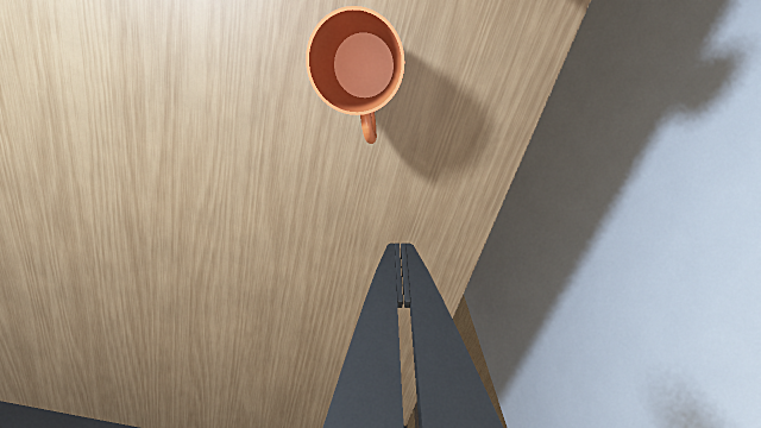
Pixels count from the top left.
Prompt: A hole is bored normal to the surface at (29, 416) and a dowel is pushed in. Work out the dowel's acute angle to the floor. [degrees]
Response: 0°

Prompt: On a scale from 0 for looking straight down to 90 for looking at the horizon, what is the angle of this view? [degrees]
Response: 23°

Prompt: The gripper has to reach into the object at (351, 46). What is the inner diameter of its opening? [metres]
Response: 0.075 meters

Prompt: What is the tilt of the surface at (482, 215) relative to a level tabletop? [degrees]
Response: 0°

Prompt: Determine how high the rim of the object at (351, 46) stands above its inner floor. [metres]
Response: 0.088 meters

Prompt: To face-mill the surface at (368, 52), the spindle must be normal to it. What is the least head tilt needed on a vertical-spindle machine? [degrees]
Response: 0°

